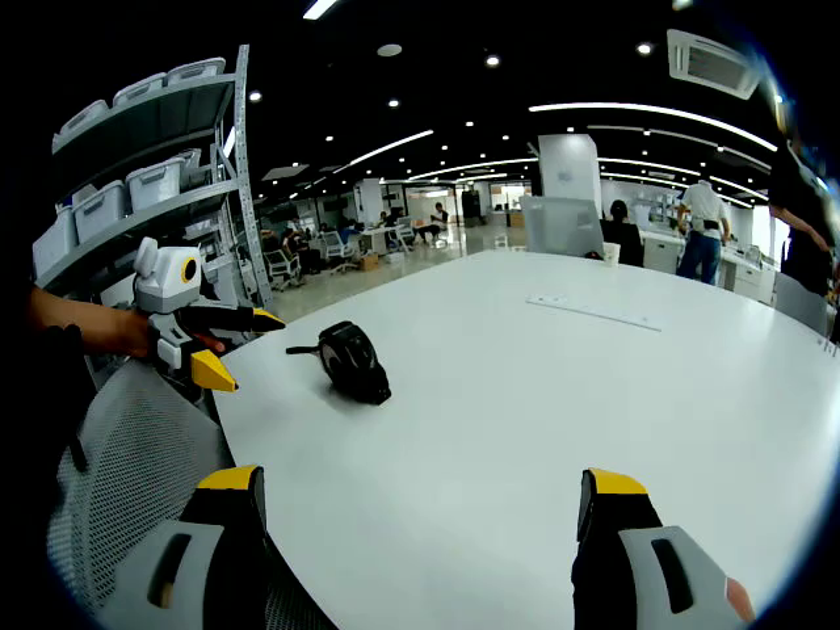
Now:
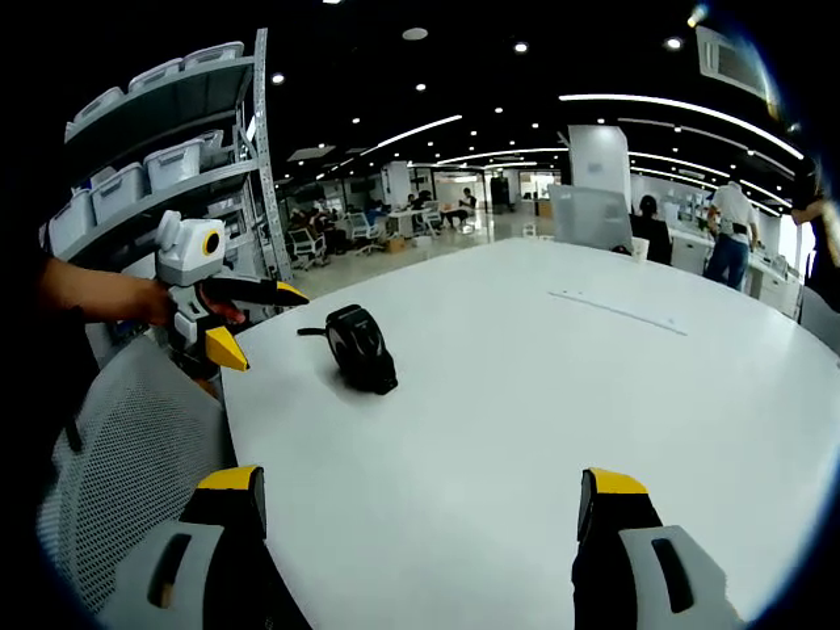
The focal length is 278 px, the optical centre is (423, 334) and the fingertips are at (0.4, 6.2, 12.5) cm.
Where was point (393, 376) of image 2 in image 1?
[387, 387]
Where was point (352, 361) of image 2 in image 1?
[346, 375]
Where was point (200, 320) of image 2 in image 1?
[183, 345]
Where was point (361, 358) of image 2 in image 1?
[356, 372]
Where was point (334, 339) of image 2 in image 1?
[327, 354]
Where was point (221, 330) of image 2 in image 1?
[206, 353]
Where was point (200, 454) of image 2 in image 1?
[200, 470]
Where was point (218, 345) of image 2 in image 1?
[205, 368]
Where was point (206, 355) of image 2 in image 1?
[192, 378]
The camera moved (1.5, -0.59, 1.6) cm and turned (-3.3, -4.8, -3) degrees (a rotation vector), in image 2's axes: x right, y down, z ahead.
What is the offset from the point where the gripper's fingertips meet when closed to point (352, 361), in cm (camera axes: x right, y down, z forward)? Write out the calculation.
Same point in image 1: (346, 375)
Lens distortion: small
Corrected for the turn = (346, 375) rotated by (3.3, 4.8, 3) degrees = (369, 355)
Disparity in x = 369 - 352 = 17 px
Pixels from centre = 369 - 423 = -54 px
Depth = (focal length * move right - pixels from centre * move ahead) / disparity = (278 * 1.5 - (-54) * 1.6) / 17 = (417 - (-86.4)) / 17 = 503.4 / 17 = 29.6 cm
Right of the camera = (x - centre x) * depth / focal length = (352 - 423) * 29.6 / 278 = -7.6 cm
Down from the camera = (y - centre y) * depth / focal length = (361 - 334) * 29.6 / 278 = 2.9 cm
Offset = (right, down, depth) - fingertips = (-7.6, 2.9, 29.6) - (0.4, 6.2, 12.5) = (-8.0, -3.3, 17.1) cm
If I closed now, would that point be between the fingertips? no
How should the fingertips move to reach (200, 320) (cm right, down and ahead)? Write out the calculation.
Same point in image 1: (183, 345)
Lens distortion: too large to triangulate
Estimated depth: about 19.5 cm
Right of the camera: about -20.5 cm
Down from the camera: about -1.3 cm
Offset = (right, down, depth) - fingertips = (-20.5, -1.3, 19.5) - (0.4, 6.2, 12.5) = (-20.9, -7.5, 7.0) cm
If I closed now, would that point be between the fingertips? no
